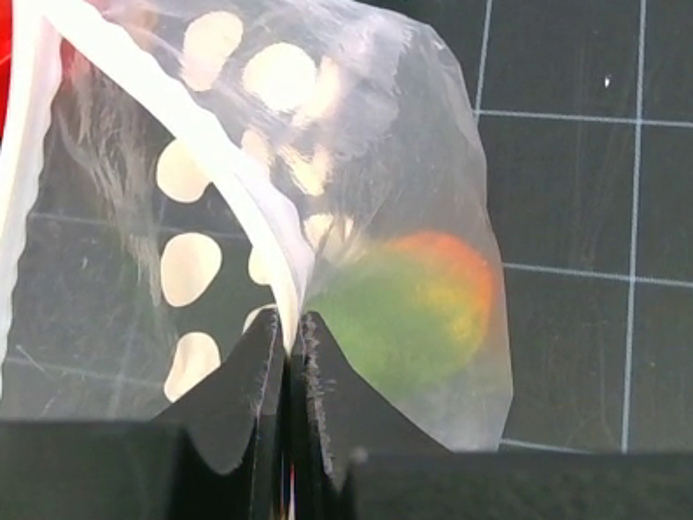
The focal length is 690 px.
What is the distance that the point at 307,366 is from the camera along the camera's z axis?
11.0cm

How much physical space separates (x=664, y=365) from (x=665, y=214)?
9.5 cm

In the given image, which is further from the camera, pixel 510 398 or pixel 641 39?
pixel 641 39

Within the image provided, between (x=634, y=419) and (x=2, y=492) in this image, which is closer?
(x=2, y=492)

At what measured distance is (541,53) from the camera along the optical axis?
48.5cm

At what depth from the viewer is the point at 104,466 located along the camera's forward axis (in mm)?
32

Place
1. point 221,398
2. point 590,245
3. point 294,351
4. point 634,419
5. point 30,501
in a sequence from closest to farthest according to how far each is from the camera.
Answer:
point 30,501
point 221,398
point 294,351
point 634,419
point 590,245

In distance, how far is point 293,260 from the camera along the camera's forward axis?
13.0 centimetres

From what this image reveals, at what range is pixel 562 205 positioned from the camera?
0.451m

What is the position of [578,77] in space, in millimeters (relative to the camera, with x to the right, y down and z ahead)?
(158, -125, 477)

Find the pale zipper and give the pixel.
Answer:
(27,144)

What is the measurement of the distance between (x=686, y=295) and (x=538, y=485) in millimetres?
438

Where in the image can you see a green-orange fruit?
(410, 302)

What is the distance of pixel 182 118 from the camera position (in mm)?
128

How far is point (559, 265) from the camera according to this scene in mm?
441

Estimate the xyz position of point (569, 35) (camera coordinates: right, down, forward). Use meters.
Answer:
(0.156, -0.157, 0.486)

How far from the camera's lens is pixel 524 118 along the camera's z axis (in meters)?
0.472

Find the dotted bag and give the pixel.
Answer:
[263, 144]

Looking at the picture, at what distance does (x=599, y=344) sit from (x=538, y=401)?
2.02 inches

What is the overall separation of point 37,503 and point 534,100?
482mm
